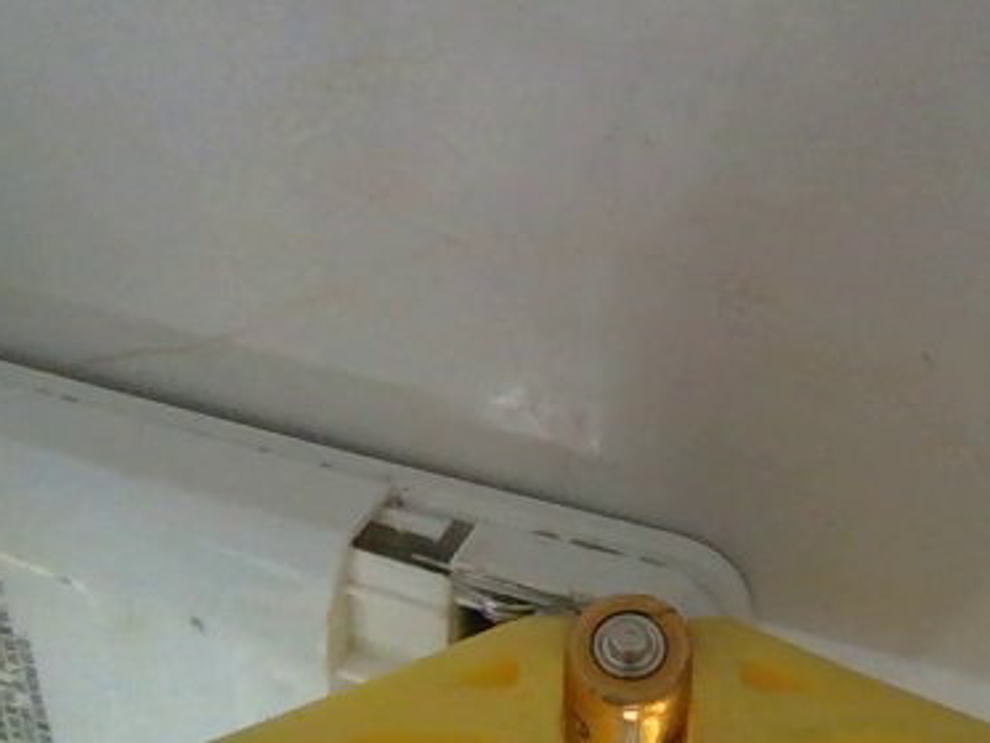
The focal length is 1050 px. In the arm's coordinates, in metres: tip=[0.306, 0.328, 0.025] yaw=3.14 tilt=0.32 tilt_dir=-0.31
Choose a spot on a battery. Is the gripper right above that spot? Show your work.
Battery: pixel (627, 654)
Spot straight below the gripper: (633, 670)
Gap right in the picture: about 0.003 m
Gap up in the picture: about 0.011 m
Picture right, in the arm's axes = (cos(yaw), sin(yaw)) = (cos(3.14), sin(3.14)) = (-1.000, 0.002)
Picture up, in the arm's axes = (-sin(yaw), cos(yaw)) = (-0.002, -1.000)
Move = gap right * picture right + gap up * picture up = 0.003 * (-1.000, 0.002) + 0.011 * (-0.002, -1.000) = (-0.003, -0.011) m
Target = tip + move = (0.306, 0.328) + (-0.003, -0.011) = (0.303, 0.317) m
Distance to move = sqrt((-0.003)^2 + (-0.011)^2) = 0.011 m
Lined up (within 0.02 m)? 0.011 < 0.02, so yes
